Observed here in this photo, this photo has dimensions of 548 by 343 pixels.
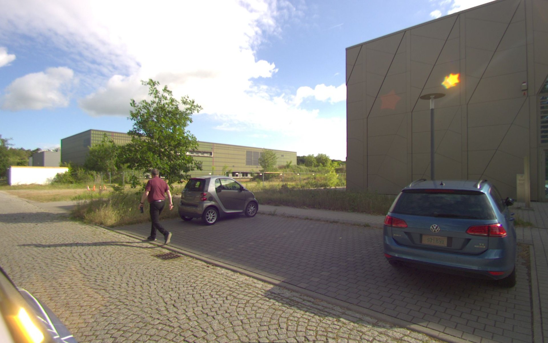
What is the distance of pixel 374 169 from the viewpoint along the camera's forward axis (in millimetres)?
18381

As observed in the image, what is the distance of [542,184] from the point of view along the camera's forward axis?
13179 mm

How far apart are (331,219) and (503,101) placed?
38.3ft

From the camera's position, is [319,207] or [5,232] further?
[319,207]

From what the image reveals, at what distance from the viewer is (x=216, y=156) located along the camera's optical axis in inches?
3064

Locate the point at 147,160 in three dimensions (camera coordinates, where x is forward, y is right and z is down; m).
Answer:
(11.12, -4.78, -0.39)

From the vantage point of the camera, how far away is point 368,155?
61.2ft

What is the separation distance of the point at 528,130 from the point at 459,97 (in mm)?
3411

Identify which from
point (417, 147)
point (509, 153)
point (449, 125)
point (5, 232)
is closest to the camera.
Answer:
point (5, 232)

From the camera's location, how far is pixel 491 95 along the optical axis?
1444cm

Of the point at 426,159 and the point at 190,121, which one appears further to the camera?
the point at 426,159

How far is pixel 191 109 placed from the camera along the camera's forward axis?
39.9ft

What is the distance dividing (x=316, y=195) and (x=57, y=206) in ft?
45.5

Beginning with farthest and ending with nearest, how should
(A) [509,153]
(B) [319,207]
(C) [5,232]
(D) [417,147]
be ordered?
(D) [417,147] > (A) [509,153] > (B) [319,207] > (C) [5,232]

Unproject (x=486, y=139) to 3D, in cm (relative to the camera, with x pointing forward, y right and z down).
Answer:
(1458, 1108, -155)

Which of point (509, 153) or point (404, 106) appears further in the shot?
point (404, 106)

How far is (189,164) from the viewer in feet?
40.7

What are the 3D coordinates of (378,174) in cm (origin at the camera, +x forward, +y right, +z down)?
(1818, 694, 23)

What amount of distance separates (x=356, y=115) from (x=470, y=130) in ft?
21.3

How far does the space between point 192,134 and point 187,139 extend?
0.91 feet

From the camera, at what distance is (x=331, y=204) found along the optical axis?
12.1m

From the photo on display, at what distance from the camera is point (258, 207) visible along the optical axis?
35.1 feet

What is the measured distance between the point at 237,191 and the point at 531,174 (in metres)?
13.3
